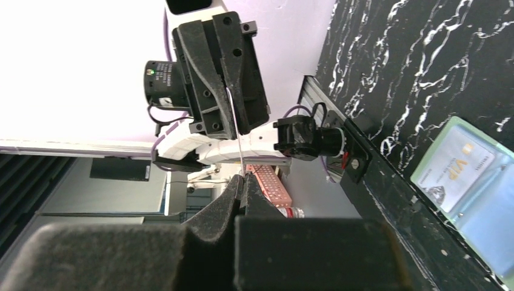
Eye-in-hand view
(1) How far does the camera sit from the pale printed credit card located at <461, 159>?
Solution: roughly 0.293 m
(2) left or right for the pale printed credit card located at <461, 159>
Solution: right
